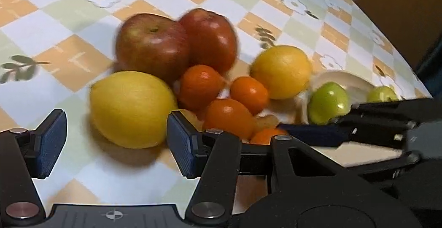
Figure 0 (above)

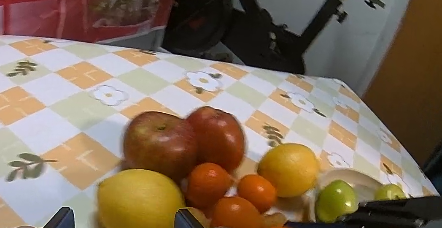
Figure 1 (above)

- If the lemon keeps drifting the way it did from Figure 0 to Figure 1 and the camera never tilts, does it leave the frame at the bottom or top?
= bottom
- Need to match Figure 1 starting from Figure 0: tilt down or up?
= up
